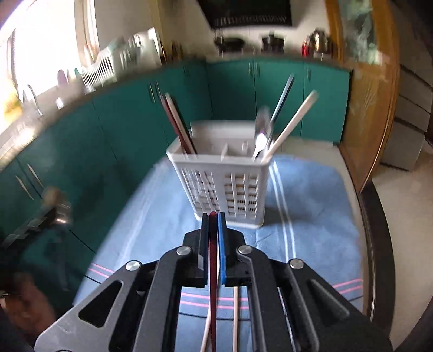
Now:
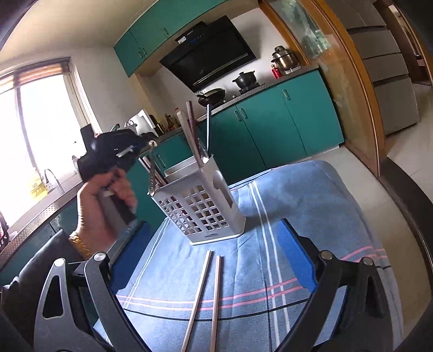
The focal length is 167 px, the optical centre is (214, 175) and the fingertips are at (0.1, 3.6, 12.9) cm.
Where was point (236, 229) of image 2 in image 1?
[258, 221]
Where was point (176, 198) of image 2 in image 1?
[211, 175]
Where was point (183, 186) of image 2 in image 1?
[233, 169]
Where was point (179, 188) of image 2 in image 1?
[225, 169]
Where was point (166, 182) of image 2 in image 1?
[194, 147]
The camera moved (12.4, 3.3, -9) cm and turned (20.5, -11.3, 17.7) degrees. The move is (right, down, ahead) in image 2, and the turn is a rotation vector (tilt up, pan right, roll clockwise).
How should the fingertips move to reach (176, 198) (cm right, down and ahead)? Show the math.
Match in image 1: (211, 175)
Lens distortion: small
Corrected for the turn = (211, 175) rotated by (-20.5, 11.3, -17.7) degrees = (255, 233)
Disparity in x = 255 - 176 = 79 px
Pixels from centre = 255 - 214 = 41 px
Depth = (focal length · move right - pixels from centre · move ahead) / disparity = (167 · 12.4 - 41 · (-9)) / 79 = (2070.8 - (-369)) / 79 = 2439.8 / 79 = 30.9 cm
Right of the camera ≈ -7.2 cm
Down from the camera ≈ 4.4 cm
Offset = (right, down, depth) - fingertips = (-7.2, 4.4, 30.9) - (0.1, 3.6, 12.9) = (-7.3, 0.8, 18.0) cm
Would the fingertips close on that exact spot? no
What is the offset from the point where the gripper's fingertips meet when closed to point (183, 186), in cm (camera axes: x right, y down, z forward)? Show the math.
Match in image 1: (233, 169)
Lens distortion: small
Corrected for the turn = (233, 169) rotated by (-20.5, 11.3, -17.7) degrees = (276, 219)
Disparity in x = 276 - 183 = 93 px
Pixels from centre = 276 - 214 = 62 px
Depth = (focal length · move right - pixels from centre · move ahead) / disparity = (167 · 12.4 - 62 · (-9)) / 93 = (2070.8 - (-558)) / 93 = 2628.8 / 93 = 28.3 cm
Right of the camera = (x - centre x) · depth / focal length = (183 - 214) · 28.3 / 167 = -5.3 cm
Down from the camera = (y - centre y) · depth / focal length = (186 - 175) · 28.3 / 167 = 1.9 cm
Offset = (right, down, depth) - fingertips = (-5.3, 1.9, 28.3) - (0.1, 3.6, 12.9) = (-5.4, -1.7, 15.4) cm
Would the fingertips close on that exact spot? no
